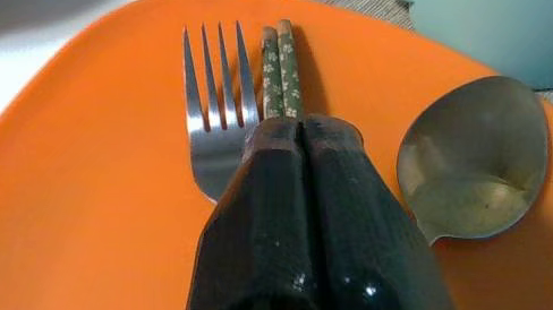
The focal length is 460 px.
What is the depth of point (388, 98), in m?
0.166
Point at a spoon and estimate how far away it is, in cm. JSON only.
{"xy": [474, 152], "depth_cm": 14.8}
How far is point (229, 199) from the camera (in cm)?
7.3
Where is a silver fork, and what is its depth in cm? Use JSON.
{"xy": [217, 143], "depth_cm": 15.2}
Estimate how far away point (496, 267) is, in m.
0.134
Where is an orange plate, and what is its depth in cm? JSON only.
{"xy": [51, 256], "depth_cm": 13.7}
